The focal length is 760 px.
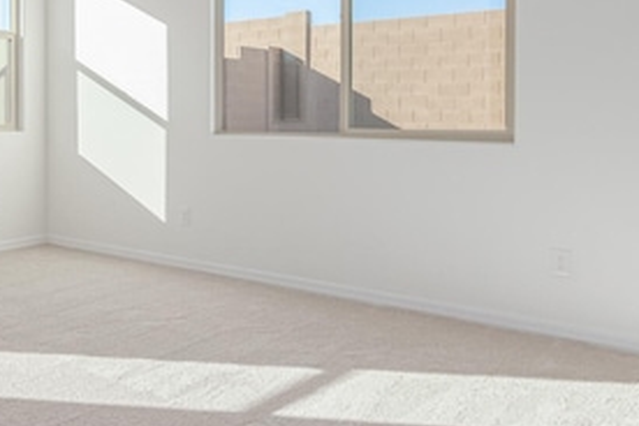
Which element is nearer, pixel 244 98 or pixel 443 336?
pixel 443 336

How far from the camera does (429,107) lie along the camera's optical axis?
3.98 m

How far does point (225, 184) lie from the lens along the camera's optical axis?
4.69m

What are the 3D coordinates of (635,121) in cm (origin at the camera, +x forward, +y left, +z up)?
(338, -132, 40)

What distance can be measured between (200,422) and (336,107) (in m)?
2.23

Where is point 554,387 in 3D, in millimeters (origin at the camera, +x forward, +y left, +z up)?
(3018, -840, -620)

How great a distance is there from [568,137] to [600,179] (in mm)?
223

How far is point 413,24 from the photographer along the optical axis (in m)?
3.96

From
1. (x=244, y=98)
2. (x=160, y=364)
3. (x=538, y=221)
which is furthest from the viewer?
(x=244, y=98)

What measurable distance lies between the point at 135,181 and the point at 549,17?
2.86m

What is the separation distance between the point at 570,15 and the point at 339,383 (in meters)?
1.90

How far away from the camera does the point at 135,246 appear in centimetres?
513

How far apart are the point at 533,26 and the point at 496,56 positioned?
0.80 ft

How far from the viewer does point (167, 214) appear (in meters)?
4.95

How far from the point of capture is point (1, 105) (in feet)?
17.4

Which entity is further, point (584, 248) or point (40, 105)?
point (40, 105)

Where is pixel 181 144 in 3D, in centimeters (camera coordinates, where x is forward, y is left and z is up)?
(482, 89, 44)

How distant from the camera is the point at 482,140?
379 centimetres

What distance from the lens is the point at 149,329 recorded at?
140 inches

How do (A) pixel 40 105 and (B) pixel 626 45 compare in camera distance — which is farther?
(A) pixel 40 105

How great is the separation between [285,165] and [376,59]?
0.82 metres

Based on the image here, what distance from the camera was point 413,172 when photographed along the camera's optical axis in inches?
157

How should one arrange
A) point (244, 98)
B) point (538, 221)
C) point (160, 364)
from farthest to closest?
point (244, 98)
point (538, 221)
point (160, 364)
